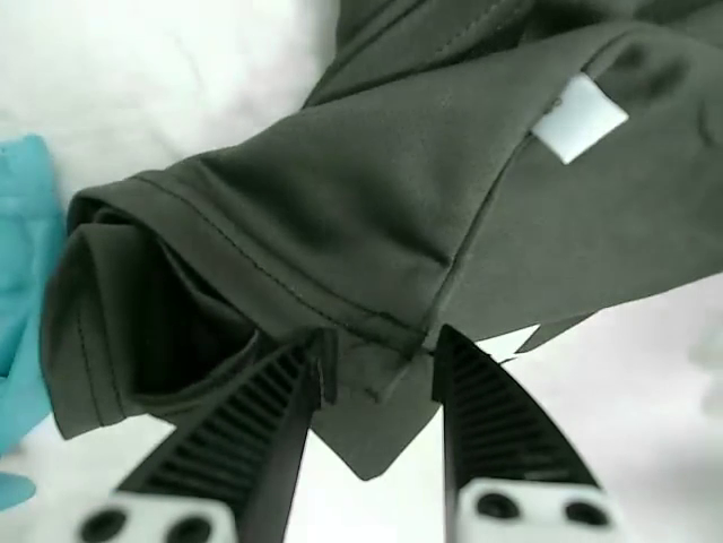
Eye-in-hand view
(1) what depth is point 70,27 at
Report lengths in centimeters.
Solution: 13.9
(2) Work out how far point 83,186 is from the camera's viewpoint. Report lengths in centimeters.
Solution: 16.0
(3) What's the camera's distance to point 577,238, in centimeters?
Solution: 15.9
(4) From the viewpoint of this shot, is point 424,446 under 30 cm away?
Solution: yes
(5) Checking: how far is point 51,98 from my camera right now, in centimeters?
Solution: 14.7
